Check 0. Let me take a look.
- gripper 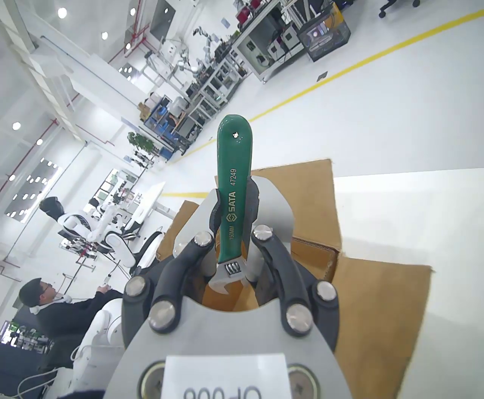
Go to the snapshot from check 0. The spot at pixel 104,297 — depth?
6 ft
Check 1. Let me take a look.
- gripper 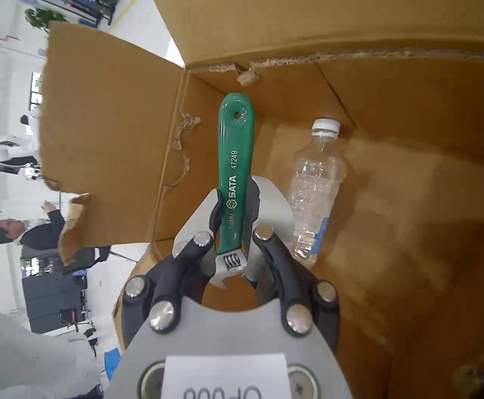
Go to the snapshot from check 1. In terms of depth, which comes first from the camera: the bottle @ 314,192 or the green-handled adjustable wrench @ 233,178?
The green-handled adjustable wrench
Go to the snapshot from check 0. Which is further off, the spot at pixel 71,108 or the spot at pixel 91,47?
The spot at pixel 71,108
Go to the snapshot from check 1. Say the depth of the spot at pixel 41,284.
11 ft
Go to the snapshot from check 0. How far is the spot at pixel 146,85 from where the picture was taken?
19 ft
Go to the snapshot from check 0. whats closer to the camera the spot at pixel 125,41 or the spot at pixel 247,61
The spot at pixel 247,61
